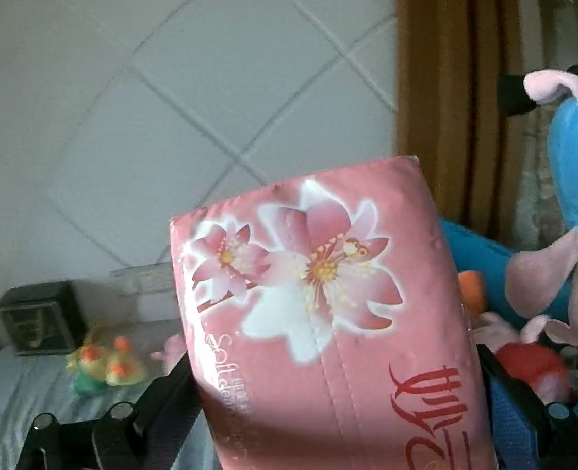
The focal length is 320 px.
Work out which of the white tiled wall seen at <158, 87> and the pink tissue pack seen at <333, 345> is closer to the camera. pink tissue pack
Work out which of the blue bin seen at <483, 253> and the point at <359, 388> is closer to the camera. point at <359, 388>
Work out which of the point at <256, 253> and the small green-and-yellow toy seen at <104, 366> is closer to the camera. point at <256, 253>
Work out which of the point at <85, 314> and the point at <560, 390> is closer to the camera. point at <560, 390>
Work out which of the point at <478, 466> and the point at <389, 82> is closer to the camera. point at <478, 466>
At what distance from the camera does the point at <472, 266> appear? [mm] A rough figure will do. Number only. 572
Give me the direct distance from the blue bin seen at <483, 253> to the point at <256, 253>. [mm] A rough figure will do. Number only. 593
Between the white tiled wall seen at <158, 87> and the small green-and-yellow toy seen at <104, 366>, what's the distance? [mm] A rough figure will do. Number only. 666
